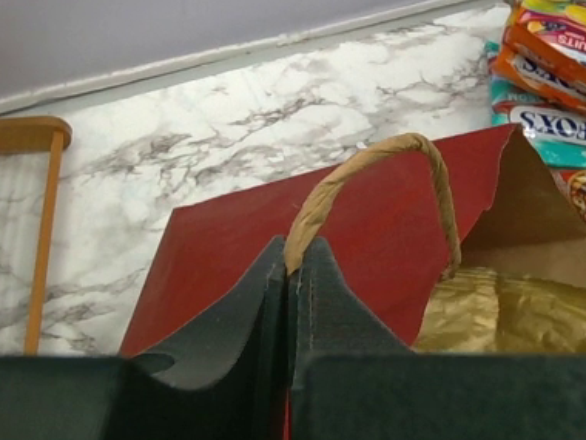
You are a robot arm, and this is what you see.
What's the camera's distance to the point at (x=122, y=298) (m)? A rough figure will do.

0.51m

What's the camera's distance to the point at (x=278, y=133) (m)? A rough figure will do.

0.60m

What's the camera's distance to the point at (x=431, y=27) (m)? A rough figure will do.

0.69m

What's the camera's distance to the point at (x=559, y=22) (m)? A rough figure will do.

0.57m

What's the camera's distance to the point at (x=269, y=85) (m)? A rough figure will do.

0.64m

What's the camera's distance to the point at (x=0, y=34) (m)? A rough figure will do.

0.56m

